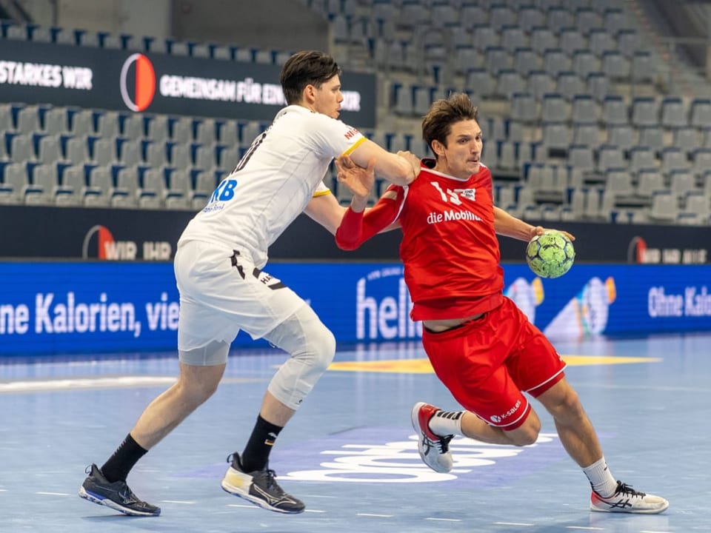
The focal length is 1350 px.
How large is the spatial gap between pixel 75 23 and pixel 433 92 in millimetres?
7400

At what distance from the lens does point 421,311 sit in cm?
644

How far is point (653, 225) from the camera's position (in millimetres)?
22469

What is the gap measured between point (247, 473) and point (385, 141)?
1900cm

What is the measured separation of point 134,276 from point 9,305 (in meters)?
1.63

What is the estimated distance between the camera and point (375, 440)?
358 inches

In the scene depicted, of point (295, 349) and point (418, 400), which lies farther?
point (418, 400)

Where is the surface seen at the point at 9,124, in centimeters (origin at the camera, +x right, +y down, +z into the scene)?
(-537, -220, 2103)

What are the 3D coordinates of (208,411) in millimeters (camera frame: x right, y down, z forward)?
(-1161, 1143, 10688)

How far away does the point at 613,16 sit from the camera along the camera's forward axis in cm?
3109

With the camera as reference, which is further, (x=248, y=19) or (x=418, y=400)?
(x=248, y=19)

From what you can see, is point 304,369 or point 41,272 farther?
point 41,272

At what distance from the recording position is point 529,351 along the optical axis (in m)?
6.38

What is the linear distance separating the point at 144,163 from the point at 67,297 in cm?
645

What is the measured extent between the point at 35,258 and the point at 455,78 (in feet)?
48.9

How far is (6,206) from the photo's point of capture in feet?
52.0

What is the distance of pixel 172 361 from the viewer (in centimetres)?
1513

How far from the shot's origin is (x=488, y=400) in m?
6.23

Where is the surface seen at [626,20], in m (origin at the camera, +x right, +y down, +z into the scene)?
(6.30, -5.71, 31.41)

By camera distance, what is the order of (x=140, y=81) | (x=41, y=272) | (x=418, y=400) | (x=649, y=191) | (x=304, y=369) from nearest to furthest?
(x=304, y=369), (x=418, y=400), (x=41, y=272), (x=140, y=81), (x=649, y=191)

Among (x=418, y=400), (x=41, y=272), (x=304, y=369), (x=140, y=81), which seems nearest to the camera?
(x=304, y=369)

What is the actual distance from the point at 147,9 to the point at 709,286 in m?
13.3

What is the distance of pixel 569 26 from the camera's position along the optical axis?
3073cm
